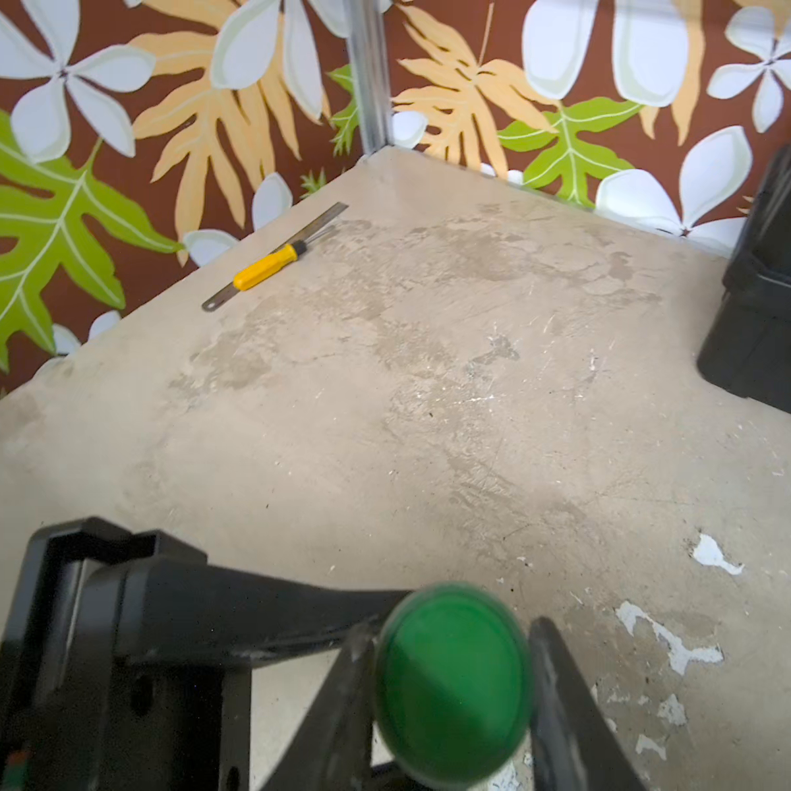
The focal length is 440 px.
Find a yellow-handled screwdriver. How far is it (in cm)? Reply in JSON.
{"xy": [269, 265], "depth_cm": 48.8}
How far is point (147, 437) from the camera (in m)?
0.376
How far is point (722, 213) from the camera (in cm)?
50.9
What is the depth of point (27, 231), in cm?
40.9
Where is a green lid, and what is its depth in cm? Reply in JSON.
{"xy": [453, 660], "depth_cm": 8.7}
